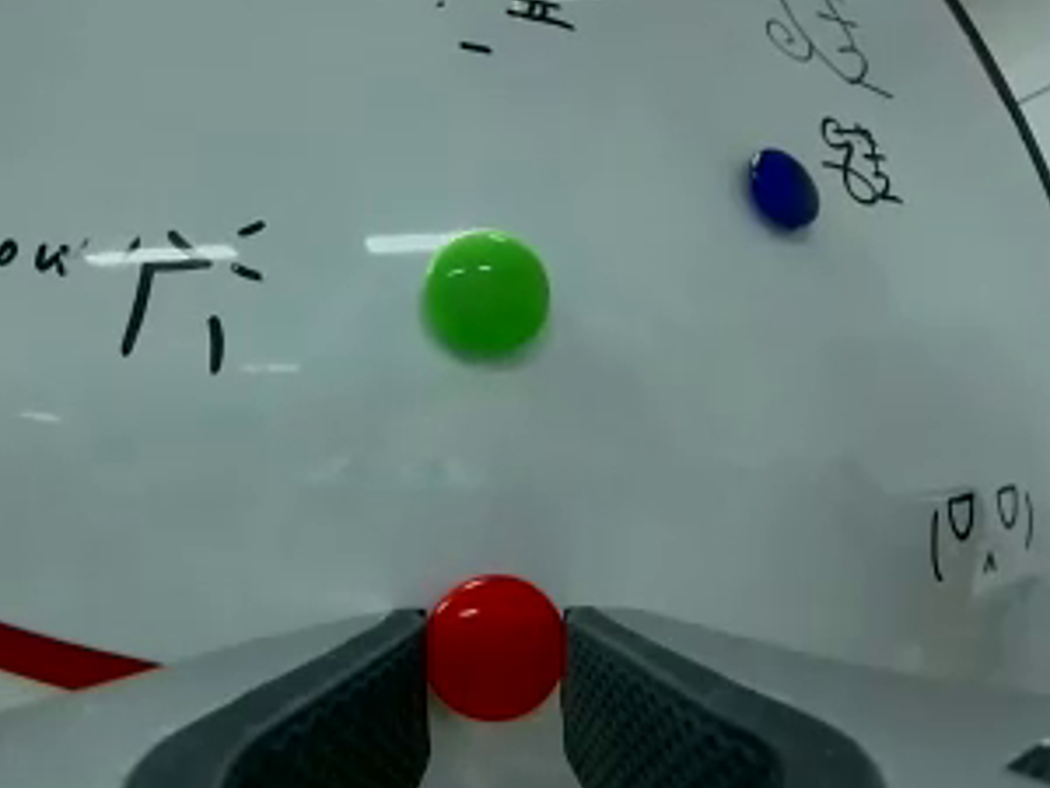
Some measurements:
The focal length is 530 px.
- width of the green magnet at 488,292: 0.03m.
